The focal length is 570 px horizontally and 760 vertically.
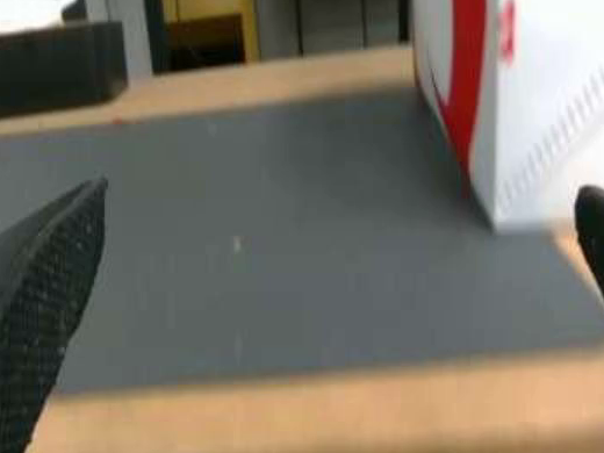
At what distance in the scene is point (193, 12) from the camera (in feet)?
7.64

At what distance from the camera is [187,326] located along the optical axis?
9.93 inches

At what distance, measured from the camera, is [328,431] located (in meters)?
0.19

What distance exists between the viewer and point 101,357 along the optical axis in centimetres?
23.9

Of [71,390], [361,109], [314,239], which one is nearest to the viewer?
[71,390]

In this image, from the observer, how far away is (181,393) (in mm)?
216

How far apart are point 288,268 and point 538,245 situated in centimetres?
12.3

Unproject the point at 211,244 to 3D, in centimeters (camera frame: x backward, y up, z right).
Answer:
(-31.7, -0.8, -5.0)

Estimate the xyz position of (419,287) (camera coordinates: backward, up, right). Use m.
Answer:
(-0.257, -0.021, 0.053)

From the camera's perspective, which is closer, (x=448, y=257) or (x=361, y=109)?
(x=448, y=257)

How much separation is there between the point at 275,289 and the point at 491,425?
11.5cm

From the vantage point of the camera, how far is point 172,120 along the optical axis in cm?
57.6

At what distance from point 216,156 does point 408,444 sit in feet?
0.99

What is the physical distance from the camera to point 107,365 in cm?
23.4

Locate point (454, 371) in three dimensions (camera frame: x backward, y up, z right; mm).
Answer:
(-210, -40, 56)

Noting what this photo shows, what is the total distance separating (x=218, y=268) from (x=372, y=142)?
0.18 meters

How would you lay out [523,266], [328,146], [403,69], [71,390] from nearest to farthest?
[71,390] < [523,266] < [328,146] < [403,69]

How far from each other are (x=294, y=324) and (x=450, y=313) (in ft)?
0.21

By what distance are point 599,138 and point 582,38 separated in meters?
0.04

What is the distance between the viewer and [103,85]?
27.16 inches

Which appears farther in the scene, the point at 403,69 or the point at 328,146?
the point at 403,69

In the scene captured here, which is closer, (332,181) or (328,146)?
(332,181)

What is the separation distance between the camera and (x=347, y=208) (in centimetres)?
33.9
